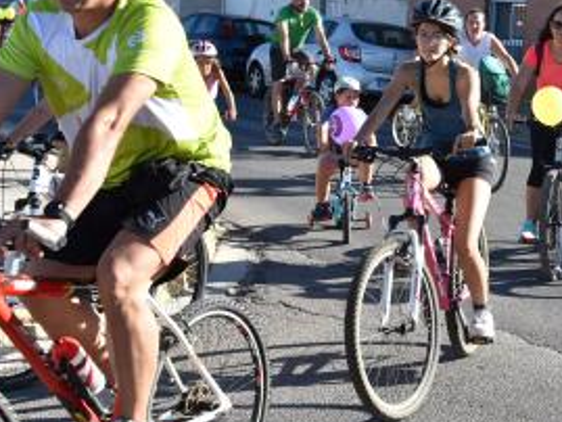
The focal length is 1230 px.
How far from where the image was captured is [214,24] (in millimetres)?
25835

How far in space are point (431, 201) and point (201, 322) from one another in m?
1.88

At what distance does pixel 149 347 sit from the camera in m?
3.86

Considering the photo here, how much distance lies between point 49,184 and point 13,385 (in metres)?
1.59

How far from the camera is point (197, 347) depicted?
4.29m

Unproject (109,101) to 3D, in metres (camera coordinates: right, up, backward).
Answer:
(-0.50, 0.32, -3.67)

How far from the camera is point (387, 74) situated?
21184mm

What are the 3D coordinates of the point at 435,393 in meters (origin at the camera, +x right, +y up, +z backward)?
(0.72, -0.85, -5.69)

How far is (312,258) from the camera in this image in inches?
354

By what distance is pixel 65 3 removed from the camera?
389 cm

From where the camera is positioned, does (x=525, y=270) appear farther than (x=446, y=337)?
Yes

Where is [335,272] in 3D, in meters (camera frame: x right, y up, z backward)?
(0.37, -0.42, -8.50)

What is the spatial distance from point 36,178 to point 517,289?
3.22 meters

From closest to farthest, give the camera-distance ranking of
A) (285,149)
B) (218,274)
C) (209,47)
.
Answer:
(218,274) < (209,47) < (285,149)

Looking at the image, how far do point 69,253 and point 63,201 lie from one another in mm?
618

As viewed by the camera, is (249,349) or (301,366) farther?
(301,366)

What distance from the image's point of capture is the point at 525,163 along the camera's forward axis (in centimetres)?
1526

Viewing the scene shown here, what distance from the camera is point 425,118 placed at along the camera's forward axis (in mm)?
6398

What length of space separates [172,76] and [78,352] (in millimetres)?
916

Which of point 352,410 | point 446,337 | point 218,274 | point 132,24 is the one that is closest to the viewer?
point 132,24

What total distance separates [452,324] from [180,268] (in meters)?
2.35

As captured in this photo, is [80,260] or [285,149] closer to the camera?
[80,260]

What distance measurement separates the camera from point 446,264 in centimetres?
601
